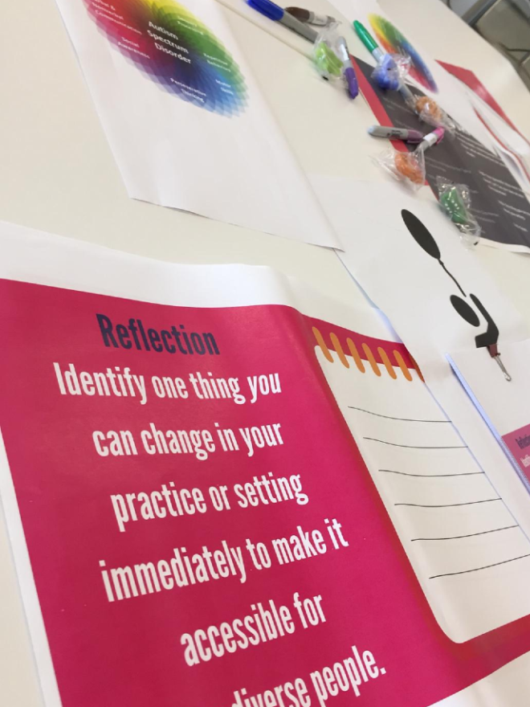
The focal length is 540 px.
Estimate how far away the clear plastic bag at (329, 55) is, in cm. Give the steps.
Opposite edges: (323, 27), (330, 81)
Real size ~ 6.6 cm
Size in the image = sqrt((330 - 323)**2 + (81 - 27)**2) = 54 px
Distance from the camera = focal length * real size / size in the image = 540 * 6.6 / 54 = 66.0 cm
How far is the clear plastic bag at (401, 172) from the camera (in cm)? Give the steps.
Opposite edges: (375, 161), (425, 161)
Real size ~ 5.9 cm
Size in the image = 425 - 375 = 50 px
Distance from the camera = focal length * real size / size in the image = 540 * 5.9 / 50 = 63.7 cm
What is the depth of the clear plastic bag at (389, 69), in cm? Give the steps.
Opposite edges: (399, 55), (384, 89)
Real size ~ 5.2 cm
Size in the image = sqrt((399 - 384)**2 + (89 - 55)**2) = 37 px
Distance from the camera = focal length * real size / size in the image = 540 * 5.2 / 37 = 75.9 cm
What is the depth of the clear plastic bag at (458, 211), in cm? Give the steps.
Opposite edges: (449, 180), (468, 243)
Real size ~ 8.1 cm
Size in the image = sqrt((468 - 449)**2 + (243 - 180)**2) = 66 px
Distance from the camera = focal length * real size / size in the image = 540 * 8.1 / 66 = 66.3 cm
